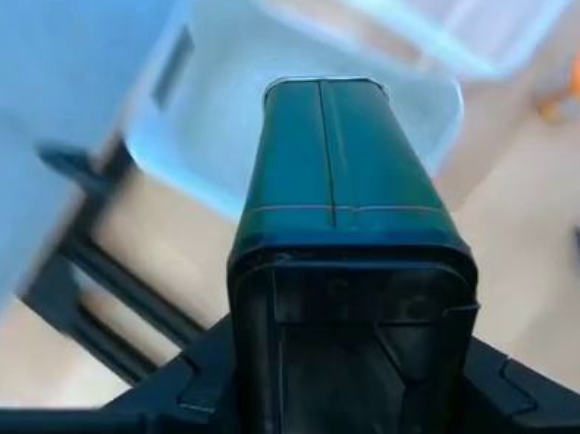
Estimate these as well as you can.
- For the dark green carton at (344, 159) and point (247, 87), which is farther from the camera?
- Point (247, 87)
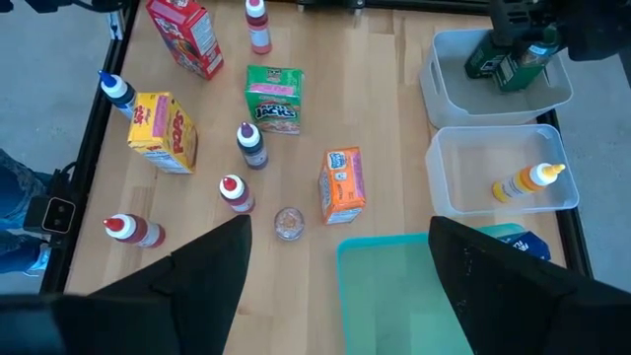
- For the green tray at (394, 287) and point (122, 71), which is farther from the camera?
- Point (122, 71)
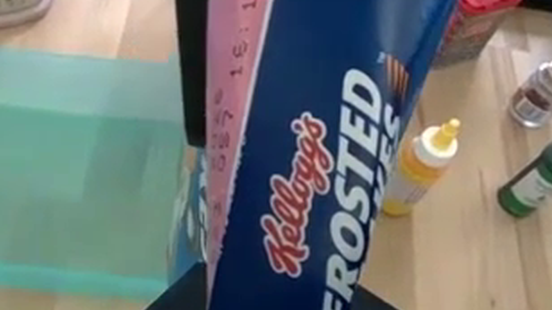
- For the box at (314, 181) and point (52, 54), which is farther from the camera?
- Point (52, 54)
